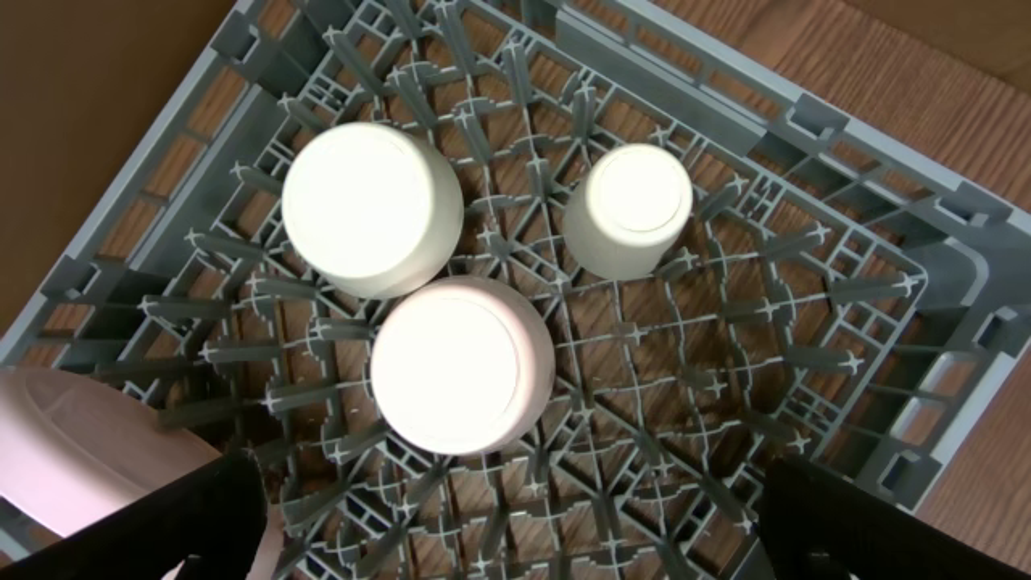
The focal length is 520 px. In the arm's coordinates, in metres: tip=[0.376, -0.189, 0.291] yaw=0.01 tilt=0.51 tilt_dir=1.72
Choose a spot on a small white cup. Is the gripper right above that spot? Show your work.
Small white cup: at (374, 208)
Going straight down, the gripper lands at: (541, 376)
Gap right in the image ≈ -0.101 m
Gap up in the image ≈ 0.100 m
Image right, in the arm's axes = (cos(yaw), sin(yaw)) = (cos(0.01), sin(0.01)) = (1.000, 0.010)
Image up, in the arm's axes = (-sin(yaw), cos(yaw)) = (-0.010, 1.000)
Move = gap right × image right + gap up × image up = -0.101 × (1.000, 0.010) + 0.100 × (-0.010, 1.000) = (-0.102, 0.099) m
Goal = tip + move = (0.376, -0.189) + (-0.102, 0.099) = (0.274, -0.090) m
Length of the move = √((-0.102)² + 0.099²) = 0.142 m
Lined up (within 0.02 m)? 0.142 ≥ 0.02, so no
